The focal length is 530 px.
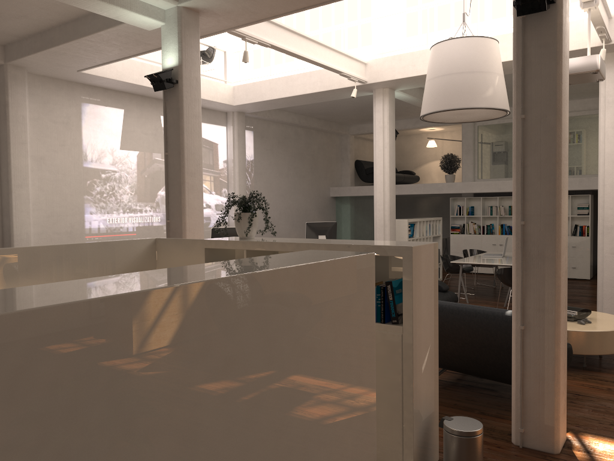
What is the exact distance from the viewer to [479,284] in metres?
15.0

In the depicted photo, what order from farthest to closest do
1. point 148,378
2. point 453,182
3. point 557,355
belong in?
point 453,182 → point 557,355 → point 148,378

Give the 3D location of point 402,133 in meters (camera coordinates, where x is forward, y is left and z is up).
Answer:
(22.63, -4.07, 4.12)

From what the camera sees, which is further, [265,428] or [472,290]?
[472,290]

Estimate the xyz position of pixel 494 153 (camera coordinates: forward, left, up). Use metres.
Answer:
(17.48, -6.16, 2.53)

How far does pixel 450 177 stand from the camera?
61.6 feet

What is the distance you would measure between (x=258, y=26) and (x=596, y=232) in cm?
1314

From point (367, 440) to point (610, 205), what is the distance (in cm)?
841

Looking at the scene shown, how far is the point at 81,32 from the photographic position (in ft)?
28.0

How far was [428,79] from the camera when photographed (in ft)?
27.4

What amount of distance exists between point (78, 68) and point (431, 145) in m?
14.5

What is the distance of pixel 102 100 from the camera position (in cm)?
1205

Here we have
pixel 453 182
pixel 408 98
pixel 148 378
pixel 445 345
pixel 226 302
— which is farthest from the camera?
pixel 453 182

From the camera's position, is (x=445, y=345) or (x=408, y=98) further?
(x=408, y=98)

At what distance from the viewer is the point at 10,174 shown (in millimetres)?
10077

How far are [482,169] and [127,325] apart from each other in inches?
676

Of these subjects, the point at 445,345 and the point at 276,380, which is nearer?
the point at 276,380

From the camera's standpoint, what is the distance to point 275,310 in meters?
2.74

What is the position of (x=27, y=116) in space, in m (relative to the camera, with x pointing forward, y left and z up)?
(10.31, 5.42, 2.20)

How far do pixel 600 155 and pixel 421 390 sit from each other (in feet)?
25.5

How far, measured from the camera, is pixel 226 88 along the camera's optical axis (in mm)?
13974

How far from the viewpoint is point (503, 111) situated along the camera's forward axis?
8.06 m

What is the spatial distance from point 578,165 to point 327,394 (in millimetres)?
15513
